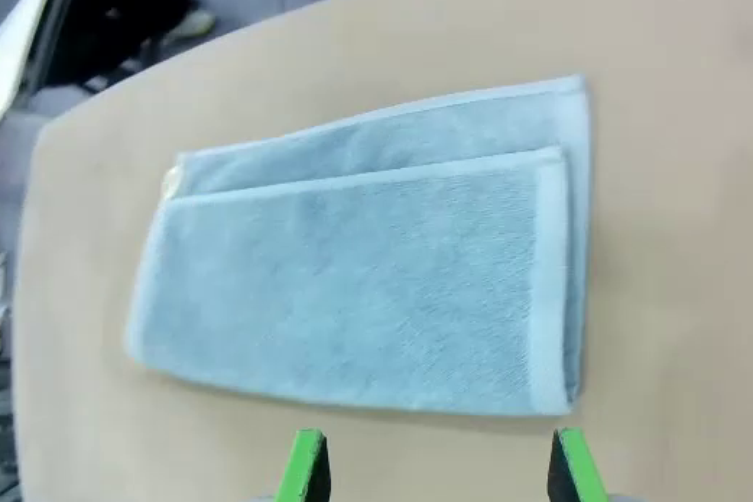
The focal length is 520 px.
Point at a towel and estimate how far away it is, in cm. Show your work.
Position in the image: (380, 285)
Opposite edges: (354, 406), (364, 114)
Span in pixels = √((364 − 354)² + (406 − 114)²) = 292 px
Real span ≈ 18.8 cm
Distance from the camera = focal length × real span / span in pixels = 520 × 18.8 / 292 = 33.5 cm
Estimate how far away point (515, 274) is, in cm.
27.9
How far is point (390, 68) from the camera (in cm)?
31.8
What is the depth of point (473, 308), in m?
0.290
